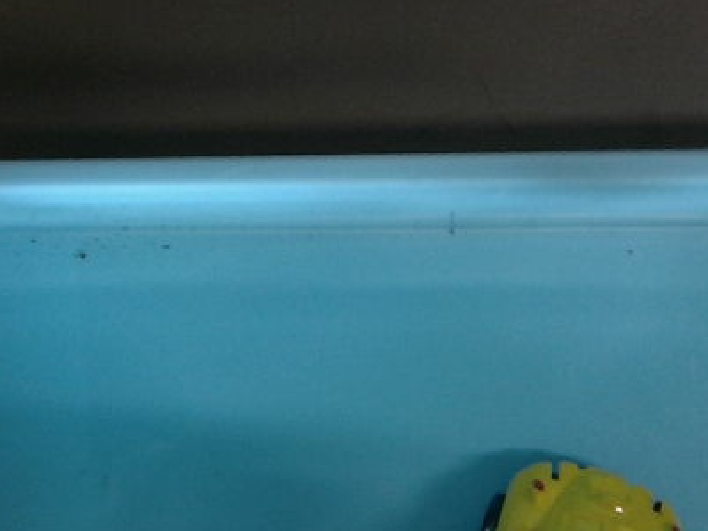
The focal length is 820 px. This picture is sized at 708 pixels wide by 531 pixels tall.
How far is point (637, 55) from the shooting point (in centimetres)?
20.8

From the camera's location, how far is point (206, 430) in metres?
0.22

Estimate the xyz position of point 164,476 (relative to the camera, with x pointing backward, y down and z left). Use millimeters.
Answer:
(-220, 57, 51)

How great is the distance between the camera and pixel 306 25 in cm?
21.4

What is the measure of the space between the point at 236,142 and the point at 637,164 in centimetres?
12.9

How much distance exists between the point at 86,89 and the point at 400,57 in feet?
0.28

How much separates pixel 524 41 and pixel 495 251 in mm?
54

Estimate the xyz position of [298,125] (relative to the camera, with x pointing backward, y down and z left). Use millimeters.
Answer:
(-216, -37, 15)

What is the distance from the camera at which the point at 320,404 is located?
0.22m

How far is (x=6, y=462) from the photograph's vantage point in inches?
8.79

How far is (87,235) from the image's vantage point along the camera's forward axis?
21.8 cm

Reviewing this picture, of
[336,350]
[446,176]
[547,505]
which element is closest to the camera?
[446,176]

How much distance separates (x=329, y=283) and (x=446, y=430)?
4.9 cm

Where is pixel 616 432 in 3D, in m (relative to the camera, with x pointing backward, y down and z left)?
(-0.211, 0.042, -0.066)

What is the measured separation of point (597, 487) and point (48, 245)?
0.15 metres

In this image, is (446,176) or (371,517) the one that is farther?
(371,517)

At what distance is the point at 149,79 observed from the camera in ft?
0.71

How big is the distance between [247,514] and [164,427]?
32mm

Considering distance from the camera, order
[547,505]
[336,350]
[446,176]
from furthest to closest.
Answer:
[336,350] > [547,505] > [446,176]

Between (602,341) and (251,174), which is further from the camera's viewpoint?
(602,341)

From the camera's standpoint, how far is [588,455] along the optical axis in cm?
21.2

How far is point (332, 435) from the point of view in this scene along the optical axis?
216 millimetres
